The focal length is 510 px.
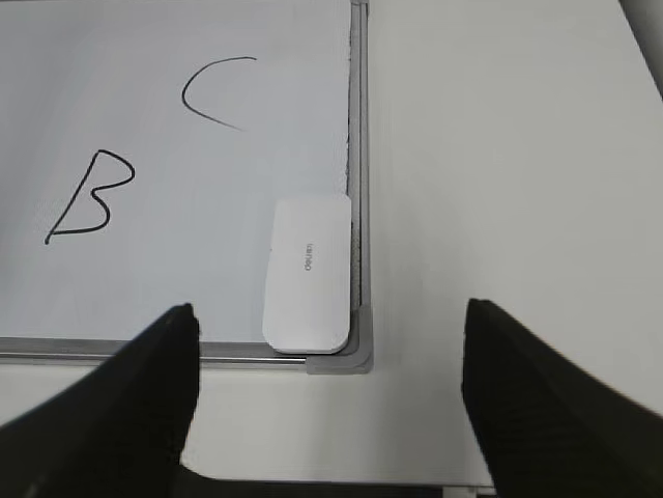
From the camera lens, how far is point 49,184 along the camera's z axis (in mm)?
466

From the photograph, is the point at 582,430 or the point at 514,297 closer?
the point at 582,430

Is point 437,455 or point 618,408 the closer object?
point 618,408

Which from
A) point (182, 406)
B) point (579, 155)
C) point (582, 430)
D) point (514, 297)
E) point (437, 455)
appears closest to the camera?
point (582, 430)

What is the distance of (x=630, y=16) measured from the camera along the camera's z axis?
580 millimetres

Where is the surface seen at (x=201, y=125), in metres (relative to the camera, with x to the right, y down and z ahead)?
(-0.130, -0.103, 0.499)

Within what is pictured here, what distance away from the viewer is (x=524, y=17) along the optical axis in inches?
22.60

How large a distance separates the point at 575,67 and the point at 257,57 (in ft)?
1.088

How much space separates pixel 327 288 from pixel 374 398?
83 mm

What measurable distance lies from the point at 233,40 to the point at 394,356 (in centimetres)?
39.2

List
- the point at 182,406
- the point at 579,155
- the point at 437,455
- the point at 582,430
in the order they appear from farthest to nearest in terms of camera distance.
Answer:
the point at 579,155, the point at 437,455, the point at 182,406, the point at 582,430

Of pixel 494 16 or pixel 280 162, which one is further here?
pixel 494 16

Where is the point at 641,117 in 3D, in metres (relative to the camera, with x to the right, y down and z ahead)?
(0.291, -0.106, 0.484)

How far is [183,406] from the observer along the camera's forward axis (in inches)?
4.24

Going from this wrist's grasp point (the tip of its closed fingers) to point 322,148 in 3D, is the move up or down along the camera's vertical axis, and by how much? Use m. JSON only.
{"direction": "up", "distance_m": 0.101}

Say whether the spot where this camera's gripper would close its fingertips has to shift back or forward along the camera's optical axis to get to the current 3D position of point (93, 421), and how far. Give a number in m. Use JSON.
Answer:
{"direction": "back", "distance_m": 0.048}

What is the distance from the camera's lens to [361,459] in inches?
13.22

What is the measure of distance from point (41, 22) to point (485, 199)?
0.544 meters

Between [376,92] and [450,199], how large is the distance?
148mm

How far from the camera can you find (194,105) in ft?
1.688

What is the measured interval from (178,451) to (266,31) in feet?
1.775

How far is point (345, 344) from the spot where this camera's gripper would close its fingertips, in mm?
238

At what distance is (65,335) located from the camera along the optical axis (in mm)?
386

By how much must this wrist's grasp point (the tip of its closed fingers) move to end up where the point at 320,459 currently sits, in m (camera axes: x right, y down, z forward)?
(-0.008, 0.125, 0.216)

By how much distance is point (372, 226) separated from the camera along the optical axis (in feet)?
1.411

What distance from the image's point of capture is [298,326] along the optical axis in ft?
1.164

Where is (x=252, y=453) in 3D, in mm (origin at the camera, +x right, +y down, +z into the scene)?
(-54, 149, 340)
